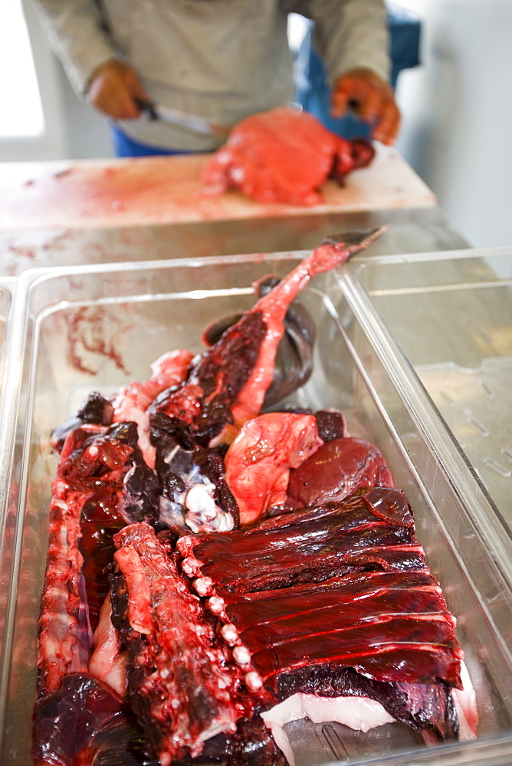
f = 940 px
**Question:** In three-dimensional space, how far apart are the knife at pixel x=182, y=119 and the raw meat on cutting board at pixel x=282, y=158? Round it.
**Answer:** I get 35 cm.

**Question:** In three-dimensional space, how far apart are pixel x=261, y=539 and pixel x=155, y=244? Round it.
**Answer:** I get 75 cm.

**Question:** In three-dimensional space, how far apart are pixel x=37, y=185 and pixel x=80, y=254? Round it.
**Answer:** I get 28 cm.

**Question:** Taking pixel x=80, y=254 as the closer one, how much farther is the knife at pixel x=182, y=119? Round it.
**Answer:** The gap is 37 cm.

